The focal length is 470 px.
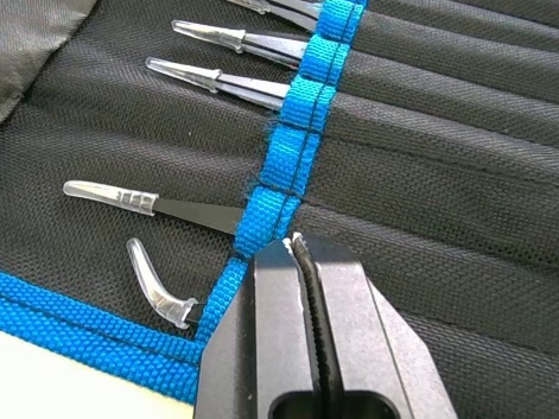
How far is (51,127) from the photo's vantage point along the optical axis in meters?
0.13

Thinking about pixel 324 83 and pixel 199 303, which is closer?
pixel 199 303

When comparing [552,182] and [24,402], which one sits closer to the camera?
[24,402]

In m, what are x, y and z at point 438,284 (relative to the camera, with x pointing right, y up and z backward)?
(0.038, -0.018, -0.112)

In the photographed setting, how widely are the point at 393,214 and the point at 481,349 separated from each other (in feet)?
0.12

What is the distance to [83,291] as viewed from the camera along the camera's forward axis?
106 millimetres

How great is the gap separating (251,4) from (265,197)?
7.8 cm

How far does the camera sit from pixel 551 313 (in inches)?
4.37

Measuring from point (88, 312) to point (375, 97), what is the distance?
99 mm

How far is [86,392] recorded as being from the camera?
0.10m

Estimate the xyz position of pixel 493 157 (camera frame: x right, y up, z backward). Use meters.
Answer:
(0.057, 0.014, -0.127)

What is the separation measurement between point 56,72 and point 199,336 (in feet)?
0.30

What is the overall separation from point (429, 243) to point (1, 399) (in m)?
0.10

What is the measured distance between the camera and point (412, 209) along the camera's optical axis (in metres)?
0.12

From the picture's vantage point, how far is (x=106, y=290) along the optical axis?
0.351 feet

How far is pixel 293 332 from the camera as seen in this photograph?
64mm

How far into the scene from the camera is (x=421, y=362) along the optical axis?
0.06m

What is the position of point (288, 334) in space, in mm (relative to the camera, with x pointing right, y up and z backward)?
(1, -17, -64)

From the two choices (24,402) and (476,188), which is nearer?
(24,402)

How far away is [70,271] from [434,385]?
0.09 meters

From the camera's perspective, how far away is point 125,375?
9.6 cm
